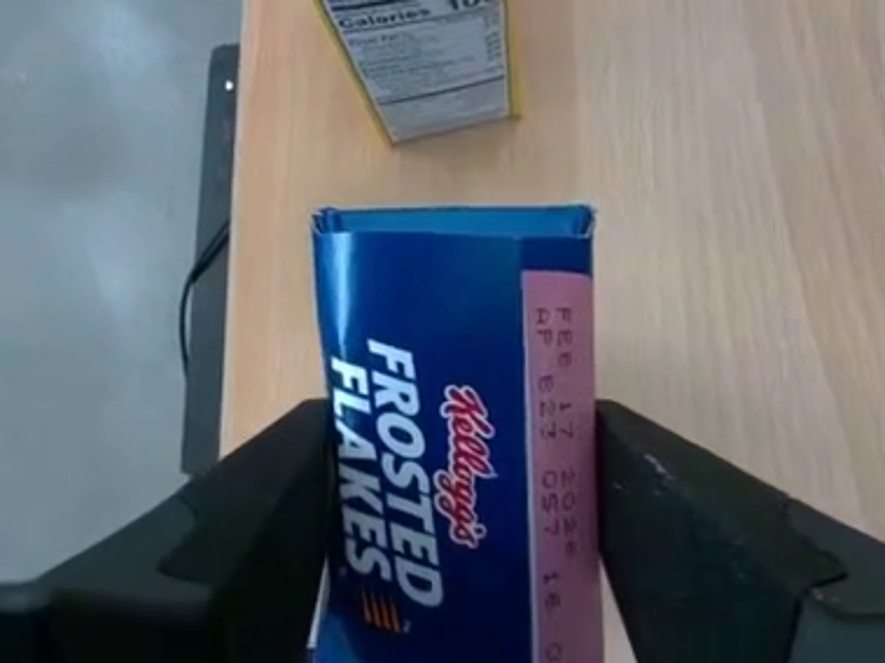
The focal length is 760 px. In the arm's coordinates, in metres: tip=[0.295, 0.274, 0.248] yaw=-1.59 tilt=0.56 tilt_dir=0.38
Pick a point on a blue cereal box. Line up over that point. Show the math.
Blue cereal box: at (458, 633)
Where the gripper would land: (469, 437)
Error right in the image ≈ 0.000 m
Error up in the image ≈ -0.023 m
Image right, in the arm's axes = (cos(yaw), sin(yaw)) = (cos(-1.59), sin(-1.59)) = (-0.019, -1.000)
Image up, in the arm's axes = (-sin(yaw), cos(yaw)) = (1.000, -0.019)
Move = error right × image right + error up × image up = 0.000 × (-0.019, -1.000) + (-0.023) × (1.000, -0.019) = (-0.023, 0.000) m
Goal = tip + move = (0.295, 0.274) + (-0.023, 0.000) = (0.272, 0.274) m
Distance to move = √((-0.023)² + 0.000²) = 0.023 m
Lined up before moving (within 0.02 m)? 0.023 ≥ 0.02, so no
